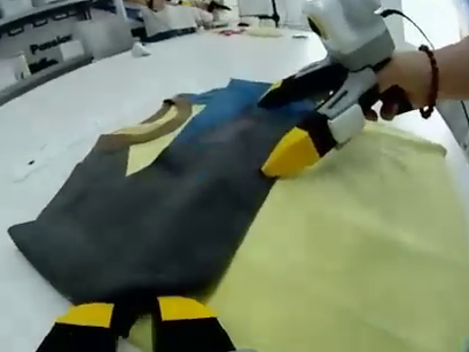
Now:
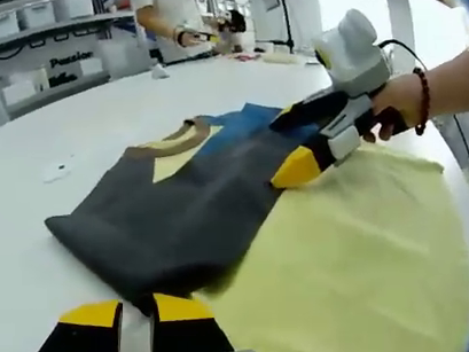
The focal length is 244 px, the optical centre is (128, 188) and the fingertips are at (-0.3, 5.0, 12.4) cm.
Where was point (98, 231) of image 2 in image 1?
[64, 238]
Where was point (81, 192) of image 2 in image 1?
[49, 192]
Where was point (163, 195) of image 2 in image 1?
[138, 190]
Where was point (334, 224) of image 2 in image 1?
[332, 219]
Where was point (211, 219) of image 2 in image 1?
[192, 220]
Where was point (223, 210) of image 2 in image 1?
[206, 208]
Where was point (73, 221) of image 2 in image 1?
[39, 229]
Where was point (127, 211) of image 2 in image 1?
[98, 213]
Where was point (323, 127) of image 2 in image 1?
[322, 105]
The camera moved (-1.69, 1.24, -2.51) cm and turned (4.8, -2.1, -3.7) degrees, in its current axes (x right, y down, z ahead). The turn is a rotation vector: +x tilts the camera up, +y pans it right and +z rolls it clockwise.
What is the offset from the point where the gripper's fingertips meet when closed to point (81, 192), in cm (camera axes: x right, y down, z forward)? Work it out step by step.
Match in image 1: (49, 192)
Lens distortion: too large to triangulate
Depth ≈ 26.2 cm
Right of the camera = (x - centre x) × depth / focal length = (81 - 128) × 26.2 / 244 = -5.0 cm
Down from the camera = (y - centre y) × depth / focal length = (192 - 188) × 26.2 / 244 = 0.4 cm
Offset = (right, down, depth) - fingertips = (-5.0, 0.4, 26.2) - (-0.3, 5.0, 12.4) = (-4.7, -4.6, 13.8) cm
Would closing now pinch that exact spot? no
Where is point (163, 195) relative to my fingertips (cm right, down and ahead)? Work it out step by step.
Match in image 1: (138, 190)
Lens distortion: small
Corrected for the turn = (138, 190) rotated by (-4.8, 2.1, 3.7) degrees = (146, 211)
Disparity in x = 146 - 163 = -17 px
Pixels from centre = 146 - 128 = 18 px
Depth = (focal length × move right - pixels from centre × move ahead) / disparity = (244 × (-1.69) - 18 × (-2.51)) / (-17) = (-412.36 - (-45.18)) / (-17) = -367.18 / (-17) = 21.6 cm
Right of the camera = (x - centre x) × depth / focal length = (163 - 128) × 21.6 / 244 = 3.1 cm
Down from the camera = (y - centre y) × depth / focal length = (195 - 188) × 21.6 / 244 = 0.6 cm
Offset = (right, down, depth) - fingertips = (3.1, 0.6, 21.6) - (-0.3, 5.0, 12.4) = (3.4, -4.4, 9.2) cm
Would closing now pinch that exact spot? no
